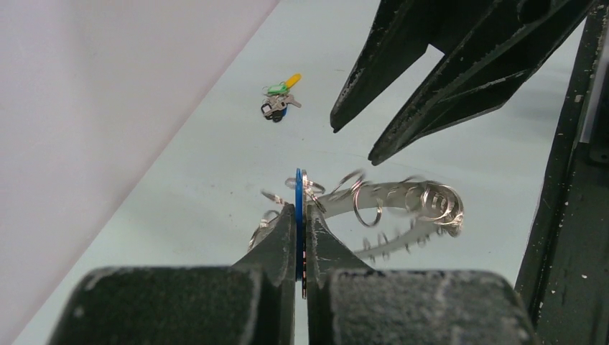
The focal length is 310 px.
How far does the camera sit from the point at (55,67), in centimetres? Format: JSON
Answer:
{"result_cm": 51.6}
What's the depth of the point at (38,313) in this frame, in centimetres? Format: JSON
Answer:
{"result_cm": 58.1}
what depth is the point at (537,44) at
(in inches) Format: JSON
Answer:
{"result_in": 5.0}
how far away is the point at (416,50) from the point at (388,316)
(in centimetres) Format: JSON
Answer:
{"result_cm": 16.0}
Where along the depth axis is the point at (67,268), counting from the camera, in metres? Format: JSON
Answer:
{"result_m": 0.613}
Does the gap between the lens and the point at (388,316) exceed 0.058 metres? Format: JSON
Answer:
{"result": false}
